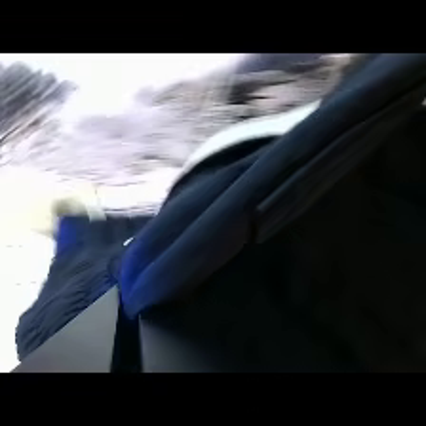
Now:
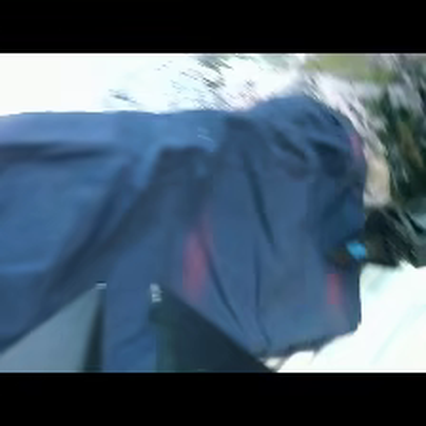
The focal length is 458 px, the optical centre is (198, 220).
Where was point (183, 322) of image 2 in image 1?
on the gripper
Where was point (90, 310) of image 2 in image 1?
on the gripper
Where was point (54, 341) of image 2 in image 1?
on the gripper
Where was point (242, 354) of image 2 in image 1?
on the gripper
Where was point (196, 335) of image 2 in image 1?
on the gripper
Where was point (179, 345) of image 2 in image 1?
on the gripper
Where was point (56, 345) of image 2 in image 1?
on the gripper
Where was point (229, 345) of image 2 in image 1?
on the gripper
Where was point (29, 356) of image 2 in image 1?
on the gripper
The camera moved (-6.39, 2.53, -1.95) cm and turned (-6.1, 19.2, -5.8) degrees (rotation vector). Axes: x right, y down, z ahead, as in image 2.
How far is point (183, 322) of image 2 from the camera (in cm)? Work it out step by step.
In image 1: it moves with the camera, so can't triangulate
Depth by eye ≈ 12.6 cm
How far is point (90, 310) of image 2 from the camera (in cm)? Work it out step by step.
In image 1: it moves with the camera, so can't triangulate
Depth by eye ≈ 13.3 cm
